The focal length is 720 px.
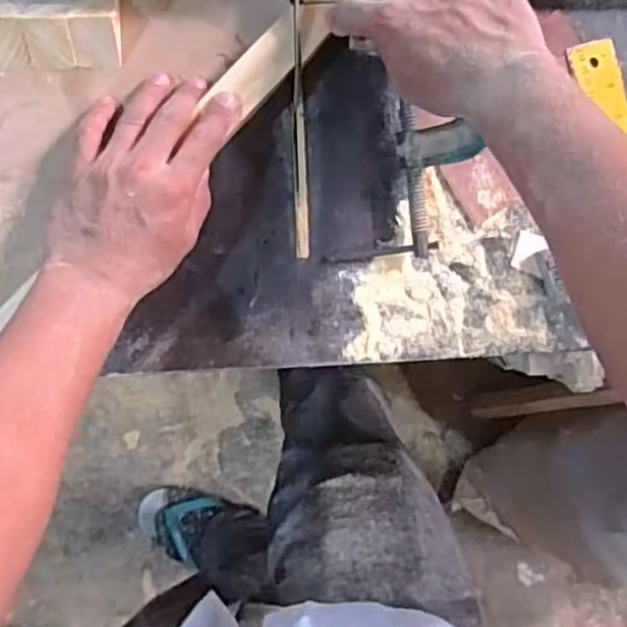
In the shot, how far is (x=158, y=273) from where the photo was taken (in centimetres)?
49.5

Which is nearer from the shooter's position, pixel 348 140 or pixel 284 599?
pixel 348 140

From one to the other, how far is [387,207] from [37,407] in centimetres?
29.7

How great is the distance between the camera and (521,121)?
38.7cm

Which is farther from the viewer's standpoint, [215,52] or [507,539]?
[507,539]

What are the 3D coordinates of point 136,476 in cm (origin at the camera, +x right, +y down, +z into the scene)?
(-31.6, 28.8, 134.2)

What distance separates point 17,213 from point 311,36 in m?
0.253

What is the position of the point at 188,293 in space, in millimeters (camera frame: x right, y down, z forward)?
(-95, -16, 555)

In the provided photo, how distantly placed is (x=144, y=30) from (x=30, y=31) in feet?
0.260

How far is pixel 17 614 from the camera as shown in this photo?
135.2 cm

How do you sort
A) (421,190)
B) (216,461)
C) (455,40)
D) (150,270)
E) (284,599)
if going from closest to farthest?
(455,40)
(150,270)
(421,190)
(284,599)
(216,461)

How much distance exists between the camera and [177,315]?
556 millimetres

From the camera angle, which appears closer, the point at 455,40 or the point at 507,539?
the point at 455,40

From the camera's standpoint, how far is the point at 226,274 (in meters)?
0.557

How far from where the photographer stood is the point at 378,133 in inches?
21.78

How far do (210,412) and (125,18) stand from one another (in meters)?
0.909

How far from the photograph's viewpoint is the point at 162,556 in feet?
4.435

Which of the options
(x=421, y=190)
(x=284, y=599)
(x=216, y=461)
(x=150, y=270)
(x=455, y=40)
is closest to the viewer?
(x=455, y=40)

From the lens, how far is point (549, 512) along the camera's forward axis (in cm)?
128.7

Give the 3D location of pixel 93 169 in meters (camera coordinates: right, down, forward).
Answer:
(-0.149, -0.098, 0.480)

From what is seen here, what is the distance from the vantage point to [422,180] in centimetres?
55.9

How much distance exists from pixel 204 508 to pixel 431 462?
419 millimetres

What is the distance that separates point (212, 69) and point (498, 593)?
1212 mm
